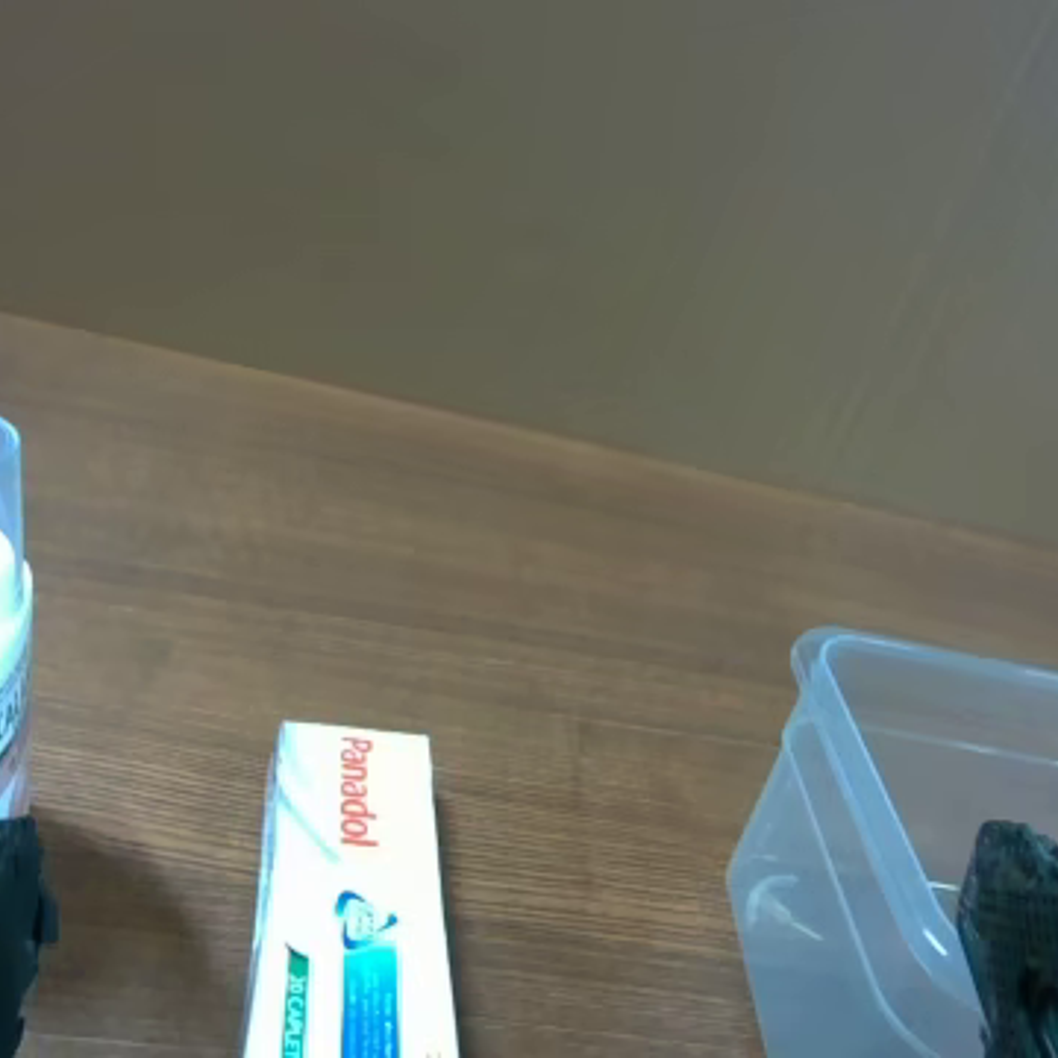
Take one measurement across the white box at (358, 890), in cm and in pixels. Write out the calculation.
True size ≈ 4.9 cm
Edges: (260, 890), (439, 890)
Size in the image = 439 - 260 = 179 px
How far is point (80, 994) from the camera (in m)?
0.246
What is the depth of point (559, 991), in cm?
28.2
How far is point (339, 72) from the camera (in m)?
0.509
